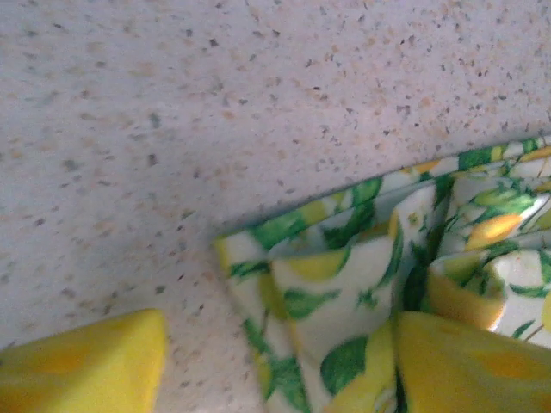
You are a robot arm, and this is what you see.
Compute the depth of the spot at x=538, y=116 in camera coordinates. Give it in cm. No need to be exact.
14 centimetres
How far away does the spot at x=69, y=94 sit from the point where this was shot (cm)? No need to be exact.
9 centimetres
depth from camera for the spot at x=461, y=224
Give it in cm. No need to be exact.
11 centimetres
